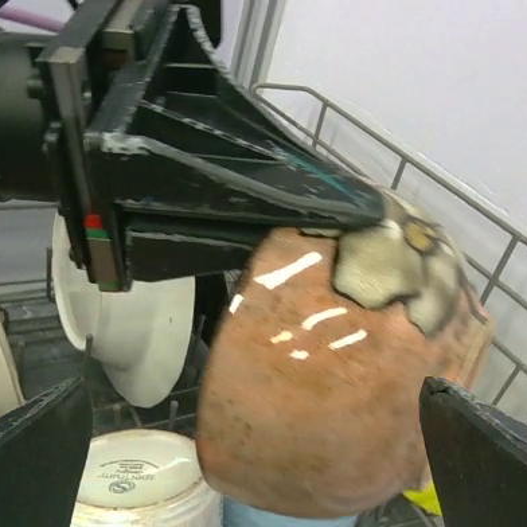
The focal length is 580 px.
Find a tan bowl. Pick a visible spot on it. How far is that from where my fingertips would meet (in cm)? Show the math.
Where the fingertips would meet: at (254, 390), depth ≈ 15.0 cm
Tan bowl: at (340, 330), depth ≈ 16.0 cm
Ahead = object depth - fingertip depth = 16.0 - 15.0 = 1.0 cm
Right of the fingertips ≈ 2.4 cm
Down from the fingertips ≈ -1.5 cm
Total distance = sqrt(ahead^2 + right^2 + down^2) = sqrt(1.0^2 + 2.4^2 + (-1.5)^2) = 3.0 cm
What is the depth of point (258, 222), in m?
0.170
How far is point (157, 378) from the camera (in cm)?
38.7
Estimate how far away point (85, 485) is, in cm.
26.3
